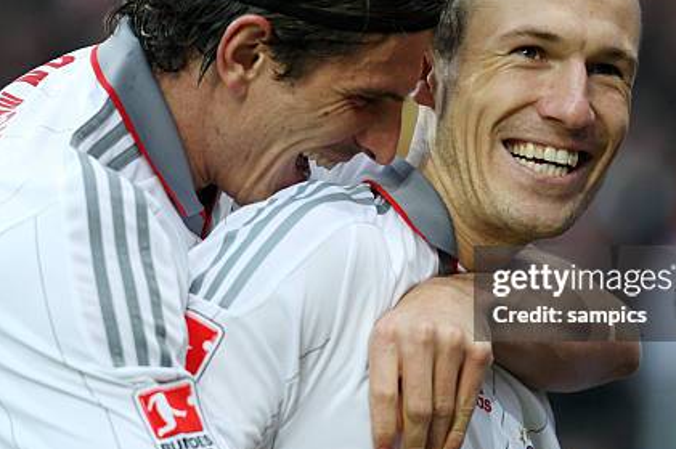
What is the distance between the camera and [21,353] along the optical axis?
446 centimetres

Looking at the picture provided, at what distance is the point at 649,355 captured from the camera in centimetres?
1084

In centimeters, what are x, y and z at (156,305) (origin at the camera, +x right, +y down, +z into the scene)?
(-25, 11, 452)

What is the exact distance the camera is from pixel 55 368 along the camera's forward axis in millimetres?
4434

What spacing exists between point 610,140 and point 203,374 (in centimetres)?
135

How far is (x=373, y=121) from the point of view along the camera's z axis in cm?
547

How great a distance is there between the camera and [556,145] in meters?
5.62

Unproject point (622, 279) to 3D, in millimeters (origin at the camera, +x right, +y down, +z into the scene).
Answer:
(610, 119, 7111)

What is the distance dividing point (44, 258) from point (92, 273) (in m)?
0.07

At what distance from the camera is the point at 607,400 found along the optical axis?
11035mm

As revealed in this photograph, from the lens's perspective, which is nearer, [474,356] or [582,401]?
[474,356]

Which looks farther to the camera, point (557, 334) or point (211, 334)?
point (557, 334)

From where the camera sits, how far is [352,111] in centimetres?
543

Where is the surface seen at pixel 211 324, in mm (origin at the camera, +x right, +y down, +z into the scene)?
(-179, 141, 4673)

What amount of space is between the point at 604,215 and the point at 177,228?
22.8ft

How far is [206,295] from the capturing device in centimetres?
475

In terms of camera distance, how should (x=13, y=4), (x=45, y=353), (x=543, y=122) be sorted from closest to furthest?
(x=45, y=353), (x=543, y=122), (x=13, y=4)

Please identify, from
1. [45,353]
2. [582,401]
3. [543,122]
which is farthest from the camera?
[582,401]

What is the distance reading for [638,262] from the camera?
332 inches

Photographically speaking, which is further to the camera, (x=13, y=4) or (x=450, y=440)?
(x=13, y=4)

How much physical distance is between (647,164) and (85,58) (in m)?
7.70

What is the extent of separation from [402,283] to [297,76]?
1.36 ft

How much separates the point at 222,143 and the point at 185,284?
2.26 feet
